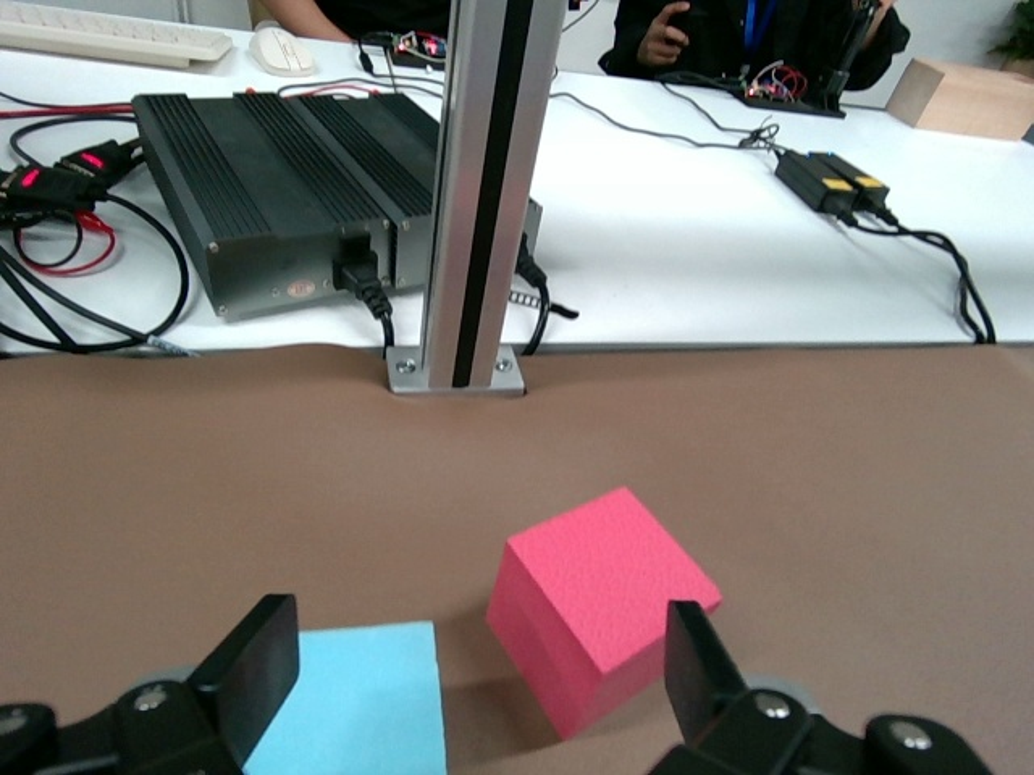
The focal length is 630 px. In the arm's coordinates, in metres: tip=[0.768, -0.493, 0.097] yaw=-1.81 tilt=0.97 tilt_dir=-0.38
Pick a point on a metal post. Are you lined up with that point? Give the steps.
Metal post: at (504, 41)
Going straight down, the gripper lands at: (446, 767)
Error right in the picture ≈ -0.012 m (measured parallel to the ground, though from here the point appears right of the landing spot)
Error up in the picture ≈ 0.192 m
Picture right, in the arm's axes = (cos(yaw), sin(yaw)) = (cos(-1.81), sin(-1.81)) = (-0.237, -0.972)
Picture up, in the arm's axes = (-sin(yaw), cos(yaw)) = (0.972, -0.237)
Move = error right × picture right + error up × picture up = -0.012 × (-0.237, -0.972) + 0.192 × (0.972, -0.237) = (0.189, -0.034) m
New position = tip + move = (0.768, -0.493) + (0.189, -0.034) = (0.957, -0.527) m
Length of the move = √(0.189² + (-0.034)²) = 0.192 m
Lined up (within 0.02 m)? 0.192 ≥ 0.02, so no
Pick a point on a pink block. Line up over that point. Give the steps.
Pink block: at (587, 582)
Going straight down, the gripper lands at: (446, 767)
Error right in the picture ≈ 0.043 m
Error up in the picture ≈ 0.044 m
Picture right, in the arm's axes = (cos(yaw), sin(yaw)) = (cos(-1.81), sin(-1.81)) = (-0.237, -0.972)
Picture up, in the arm's axes = (-sin(yaw), cos(yaw)) = (0.972, -0.237)
Move = error right × picture right + error up × picture up = 0.043 × (-0.237, -0.972) + 0.044 × (0.972, -0.237) = (0.033, -0.052) m
New position = tip + move = (0.768, -0.493) + (0.033, -0.052) = (0.801, -0.545) m
Length of the move = √(0.033² + (-0.052)²) = 0.062 m
Lined up already (within 0.02 m)? 0.062 ≥ 0.02, so no
